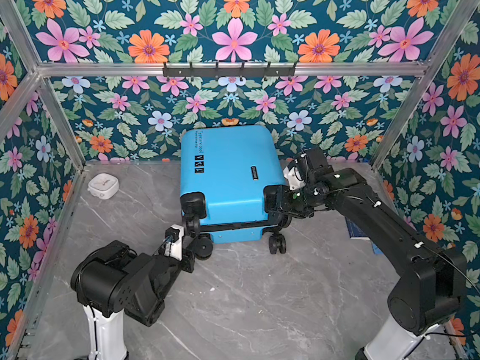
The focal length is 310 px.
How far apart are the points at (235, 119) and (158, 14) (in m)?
0.420
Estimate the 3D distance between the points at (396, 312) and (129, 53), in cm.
91.5
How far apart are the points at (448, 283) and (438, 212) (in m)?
0.574
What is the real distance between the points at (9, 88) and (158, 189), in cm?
53.5
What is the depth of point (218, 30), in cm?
86.6
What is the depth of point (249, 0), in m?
0.808
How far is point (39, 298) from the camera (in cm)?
91.7
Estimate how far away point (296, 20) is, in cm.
85.0
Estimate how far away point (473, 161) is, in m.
0.810
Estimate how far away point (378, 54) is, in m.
0.929
